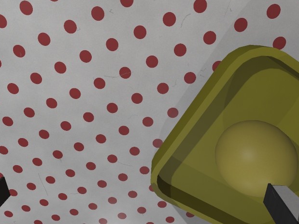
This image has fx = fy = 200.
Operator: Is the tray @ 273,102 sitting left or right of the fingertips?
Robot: right
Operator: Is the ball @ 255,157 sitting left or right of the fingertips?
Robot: right
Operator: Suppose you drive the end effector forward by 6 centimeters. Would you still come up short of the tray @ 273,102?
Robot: yes
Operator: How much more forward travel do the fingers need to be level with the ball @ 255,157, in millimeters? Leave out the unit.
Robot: 44
